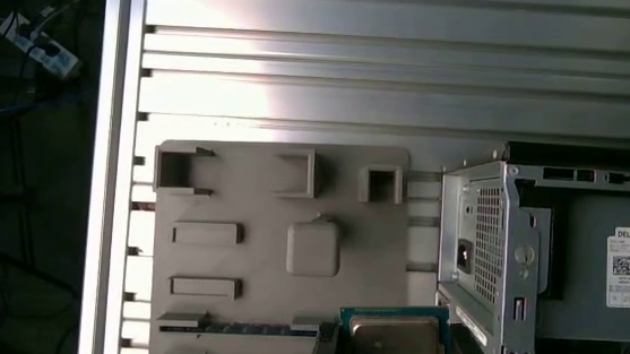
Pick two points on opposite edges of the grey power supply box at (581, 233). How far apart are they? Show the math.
Physical size ≈ 10.1 cm
Edge pixels: (581, 148), (581, 339)
Size in pixels = 339 − 148 = 191 px
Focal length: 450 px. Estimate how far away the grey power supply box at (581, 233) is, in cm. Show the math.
Distance from the camera = focal length × physical size / size in pixels = 450 × 10.1 / 191 = 23.8 cm
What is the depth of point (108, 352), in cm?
38.7
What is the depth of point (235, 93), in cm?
40.1
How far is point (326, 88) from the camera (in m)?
0.402
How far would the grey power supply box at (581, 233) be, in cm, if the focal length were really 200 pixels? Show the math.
Distance from the camera = focal length × physical size / size in pixels = 200 × 10.1 / 191 = 10.6 cm
